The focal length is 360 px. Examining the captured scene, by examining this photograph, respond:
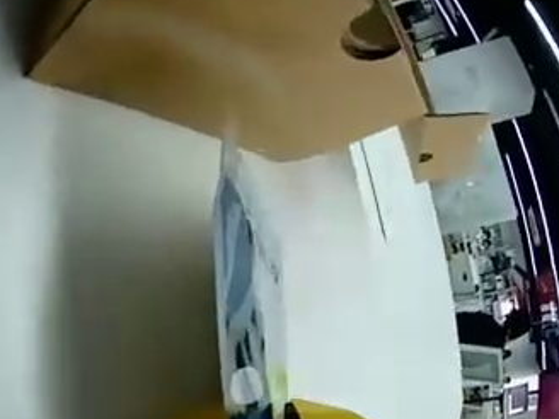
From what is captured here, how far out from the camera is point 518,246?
4.218m

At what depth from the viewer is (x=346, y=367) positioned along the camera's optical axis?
0.740 feet

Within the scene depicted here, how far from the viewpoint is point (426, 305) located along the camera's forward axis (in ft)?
1.638

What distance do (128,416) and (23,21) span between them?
141 mm

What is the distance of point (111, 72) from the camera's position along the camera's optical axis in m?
0.102

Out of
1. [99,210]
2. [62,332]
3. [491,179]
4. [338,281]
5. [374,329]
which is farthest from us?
[491,179]

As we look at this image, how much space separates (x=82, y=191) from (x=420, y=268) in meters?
0.499

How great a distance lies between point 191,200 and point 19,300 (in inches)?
3.24

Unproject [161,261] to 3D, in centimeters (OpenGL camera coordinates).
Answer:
(-4.2, -1.8, -12.3)

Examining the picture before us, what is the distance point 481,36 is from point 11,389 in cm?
580.2

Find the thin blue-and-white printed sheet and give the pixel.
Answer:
[247, 336]

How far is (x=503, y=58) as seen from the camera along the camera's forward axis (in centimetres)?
410.5

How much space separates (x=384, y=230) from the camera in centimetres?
37.7

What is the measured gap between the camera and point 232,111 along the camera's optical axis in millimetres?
146

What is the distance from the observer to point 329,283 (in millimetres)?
234

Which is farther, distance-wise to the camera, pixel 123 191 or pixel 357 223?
pixel 357 223

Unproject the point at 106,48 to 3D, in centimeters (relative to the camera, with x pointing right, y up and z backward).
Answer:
(-4.9, 4.9, -8.9)
